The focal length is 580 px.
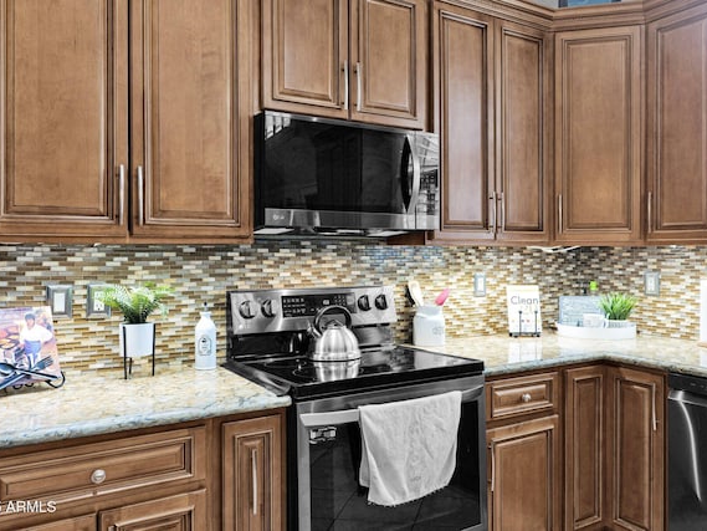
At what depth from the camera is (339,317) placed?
246 centimetres

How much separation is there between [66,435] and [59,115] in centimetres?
93

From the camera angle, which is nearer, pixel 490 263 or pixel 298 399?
pixel 298 399

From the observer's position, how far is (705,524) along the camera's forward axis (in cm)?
207

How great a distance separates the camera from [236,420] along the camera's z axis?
5.50 feet

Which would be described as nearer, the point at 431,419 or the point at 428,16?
the point at 431,419

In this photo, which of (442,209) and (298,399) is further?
(442,209)

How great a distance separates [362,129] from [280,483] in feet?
4.16

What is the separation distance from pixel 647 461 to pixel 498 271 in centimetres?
112

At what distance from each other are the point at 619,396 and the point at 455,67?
155cm

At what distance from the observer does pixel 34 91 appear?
1.70 meters

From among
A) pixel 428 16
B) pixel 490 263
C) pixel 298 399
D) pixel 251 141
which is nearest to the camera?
pixel 298 399

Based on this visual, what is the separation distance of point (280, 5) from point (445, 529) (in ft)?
6.38

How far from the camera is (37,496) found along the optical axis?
142 centimetres

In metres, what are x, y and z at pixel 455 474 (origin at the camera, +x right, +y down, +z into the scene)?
(0.36, 0.74, 2.04)

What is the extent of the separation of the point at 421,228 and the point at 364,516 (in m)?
1.09

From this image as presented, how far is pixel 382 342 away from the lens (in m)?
2.55

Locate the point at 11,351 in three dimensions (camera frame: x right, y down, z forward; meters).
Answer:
(-1.04, 0.26, 1.79)

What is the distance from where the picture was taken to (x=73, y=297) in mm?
2038

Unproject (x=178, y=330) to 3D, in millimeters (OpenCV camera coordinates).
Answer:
(-666, 246, 2216)

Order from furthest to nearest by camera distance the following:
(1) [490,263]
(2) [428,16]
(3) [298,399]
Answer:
(1) [490,263] > (2) [428,16] > (3) [298,399]

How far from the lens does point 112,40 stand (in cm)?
181

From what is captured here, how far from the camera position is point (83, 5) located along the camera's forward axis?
5.79 ft
